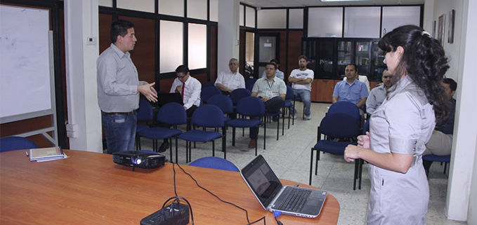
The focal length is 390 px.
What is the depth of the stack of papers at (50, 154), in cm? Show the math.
Edge pixels: (28, 155), (63, 152)
True span ≈ 26.9 cm
Apparent span = √((63 − 28)² + (155 − 152)²) = 35 px
Depth = focal length × true span ÷ apparent span = 390 × 26.9 ÷ 35 = 299.7 cm
